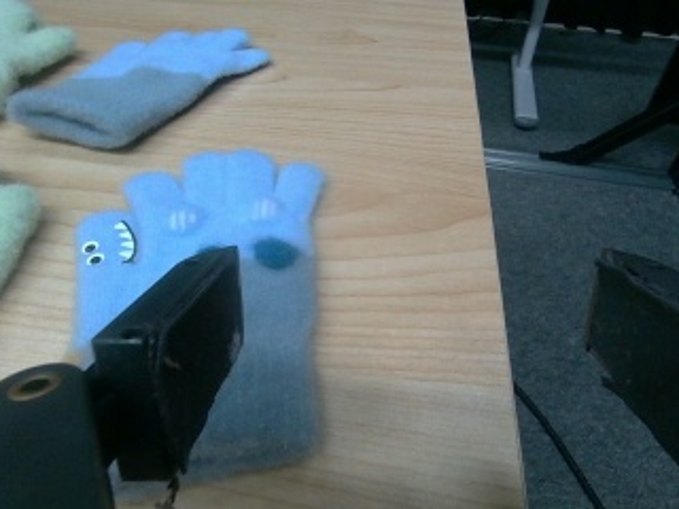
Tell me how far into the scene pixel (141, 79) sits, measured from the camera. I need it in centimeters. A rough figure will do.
Roughly 23 cm from the viewpoint.
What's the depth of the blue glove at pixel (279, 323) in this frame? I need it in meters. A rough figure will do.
Around 0.13 m.
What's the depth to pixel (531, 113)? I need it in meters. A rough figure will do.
Roughly 1.35 m.
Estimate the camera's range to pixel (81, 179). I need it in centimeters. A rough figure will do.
The depth is 20 cm.
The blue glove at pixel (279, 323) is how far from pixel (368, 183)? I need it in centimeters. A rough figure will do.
Best guess: 9 cm.
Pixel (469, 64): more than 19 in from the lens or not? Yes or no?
No
